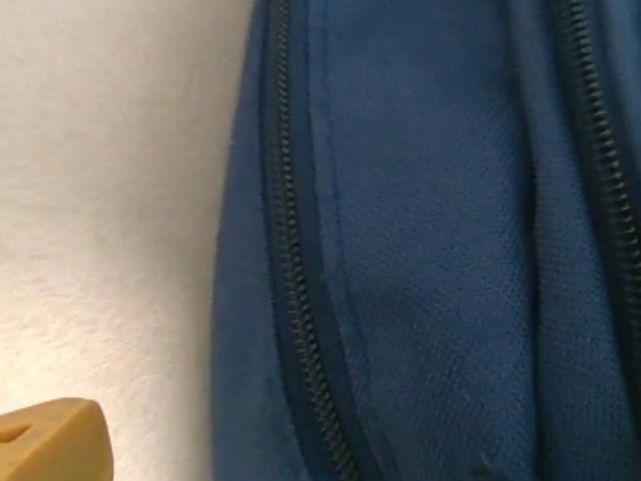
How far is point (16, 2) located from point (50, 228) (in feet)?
0.160

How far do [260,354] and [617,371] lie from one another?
0.060m

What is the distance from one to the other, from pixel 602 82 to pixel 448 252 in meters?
0.034

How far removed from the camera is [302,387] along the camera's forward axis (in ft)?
0.377

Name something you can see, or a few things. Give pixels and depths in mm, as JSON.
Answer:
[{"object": "backpack", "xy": [432, 192], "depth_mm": 110}, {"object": "long zipper", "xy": [299, 281], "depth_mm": 114}]

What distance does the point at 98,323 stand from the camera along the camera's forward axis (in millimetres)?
154

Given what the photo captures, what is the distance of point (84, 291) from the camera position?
0.152 metres

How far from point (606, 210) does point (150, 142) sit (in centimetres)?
10.3

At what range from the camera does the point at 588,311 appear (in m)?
0.097

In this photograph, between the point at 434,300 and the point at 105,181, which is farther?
the point at 105,181

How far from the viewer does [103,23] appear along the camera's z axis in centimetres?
15.7

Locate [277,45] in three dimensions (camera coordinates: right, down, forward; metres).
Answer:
(-0.007, -0.034, 0.121)

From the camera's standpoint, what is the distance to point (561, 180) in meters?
0.101

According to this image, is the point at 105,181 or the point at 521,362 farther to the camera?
the point at 105,181

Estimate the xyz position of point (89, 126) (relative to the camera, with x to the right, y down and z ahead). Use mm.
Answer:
(-50, -25, 154)

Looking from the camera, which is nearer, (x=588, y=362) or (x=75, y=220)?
(x=588, y=362)

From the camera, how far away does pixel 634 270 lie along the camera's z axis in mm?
96

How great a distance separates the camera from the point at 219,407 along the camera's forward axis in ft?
0.453
